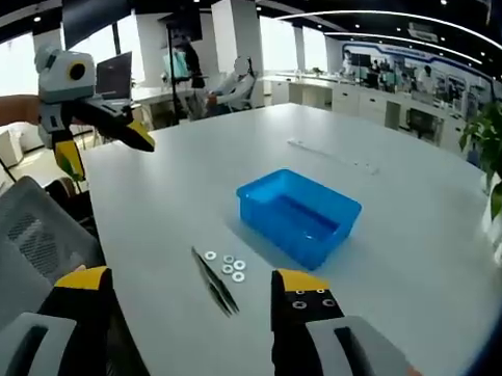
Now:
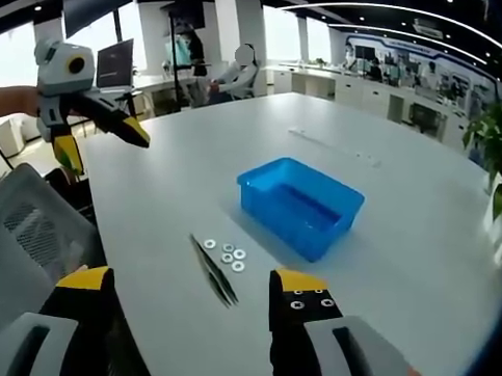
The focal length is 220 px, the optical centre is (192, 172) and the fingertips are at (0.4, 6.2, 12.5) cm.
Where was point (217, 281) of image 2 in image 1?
[217, 291]
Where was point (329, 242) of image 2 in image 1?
[329, 250]
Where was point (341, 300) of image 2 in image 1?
[342, 301]
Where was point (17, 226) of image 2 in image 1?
[19, 235]
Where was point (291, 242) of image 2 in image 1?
[291, 252]
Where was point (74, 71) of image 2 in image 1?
[75, 77]
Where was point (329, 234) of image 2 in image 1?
[328, 242]
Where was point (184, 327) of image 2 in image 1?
[186, 336]
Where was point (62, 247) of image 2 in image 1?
[63, 258]
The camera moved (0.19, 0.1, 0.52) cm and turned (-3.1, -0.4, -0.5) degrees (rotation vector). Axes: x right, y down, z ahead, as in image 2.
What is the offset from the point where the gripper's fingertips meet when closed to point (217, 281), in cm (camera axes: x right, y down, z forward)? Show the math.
Same point in image 1: (217, 291)
Lens distortion: too large to triangulate
Estimated depth ≈ 23.2 cm
Right of the camera ≈ 2.8 cm
Down from the camera ≈ 12.6 cm
Offset = (right, down, depth) − fingertips = (2.8, 12.6, 23.2) − (0.4, 6.2, 12.5) = (2.4, 6.4, 10.7) cm
Is that point where the fingertips would close? no
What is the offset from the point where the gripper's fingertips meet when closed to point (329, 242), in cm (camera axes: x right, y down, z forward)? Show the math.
Same point in image 1: (329, 250)
Lens distortion: too large to triangulate
Estimated depth ≈ 21.3 cm
Right of the camera ≈ 16.1 cm
Down from the camera ≈ 8.2 cm
Offset = (right, down, depth) − fingertips = (16.1, 8.2, 21.3) − (0.4, 6.2, 12.5) = (15.7, 2.0, 8.8) cm
Is that point where the fingertips would close? no
